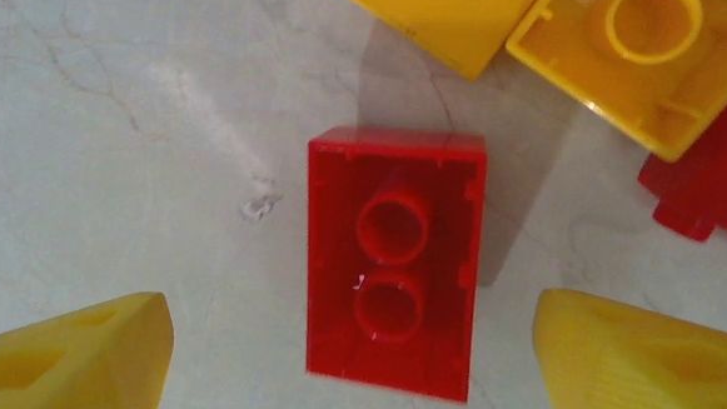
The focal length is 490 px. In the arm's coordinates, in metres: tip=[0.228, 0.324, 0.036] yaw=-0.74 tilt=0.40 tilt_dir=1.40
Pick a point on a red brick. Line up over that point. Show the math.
Red brick: at (396, 262)
Going straight down, the gripper lands at: (353, 312)
Offset right in the image ≈ 0.009 m
Offset up in the image ≈ 0.011 m
Image right, in the arm's axes = (cos(yaw), sin(yaw)) = (cos(-0.74), sin(-0.74)) = (0.738, -0.674)
Image up, in the arm's axes = (-sin(yaw), cos(yaw)) = (0.674, 0.738)
Move = offset right * image right + offset up * image up = 0.009 * (0.738, -0.674) + 0.011 * (0.674, 0.738) = (0.014, 0.002) m
New position = tip + move = (0.228, 0.324) + (0.014, 0.002) = (0.242, 0.326) m
Length of the move = sqrt(0.014^2 + 0.002^2) = 0.014 m
Lined up before moving (within 0.02 m)? 0.014 < 0.02, so yes
